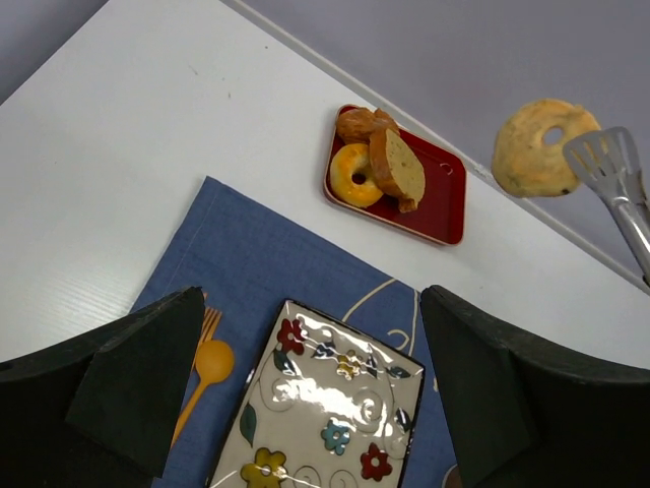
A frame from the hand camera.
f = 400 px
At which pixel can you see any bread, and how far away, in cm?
533,147, 42.9 centimetres
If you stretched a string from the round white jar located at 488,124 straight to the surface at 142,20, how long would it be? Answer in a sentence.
No round white jar in view, so I can't say.
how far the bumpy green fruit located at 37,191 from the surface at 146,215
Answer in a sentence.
There isn't a bumpy green fruit in this view.
